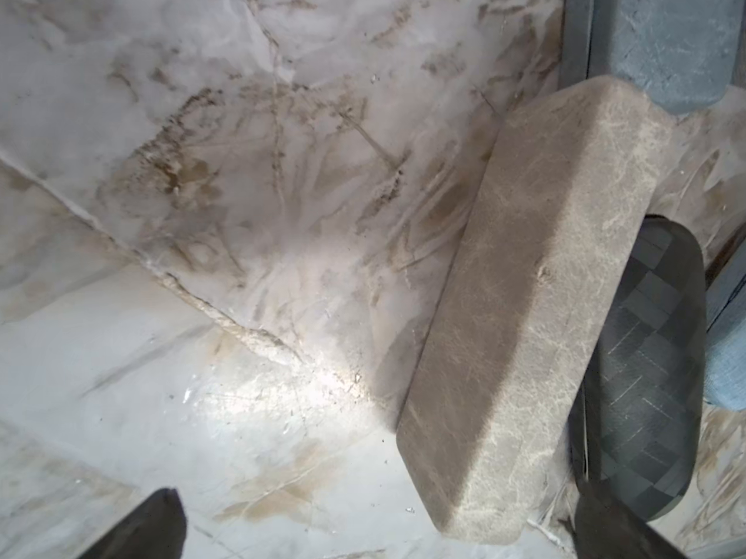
Q: To line the hand up with the grey-brown case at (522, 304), how far left or right, and how far up or down? Report lengths in cm.
A: right: 4.9 centimeters, up: 2.0 centimeters
Q: How far forward of the tool tip is the grey-brown case, along the tool axis? Report lengths in cm.
A: about 5.5 centimeters
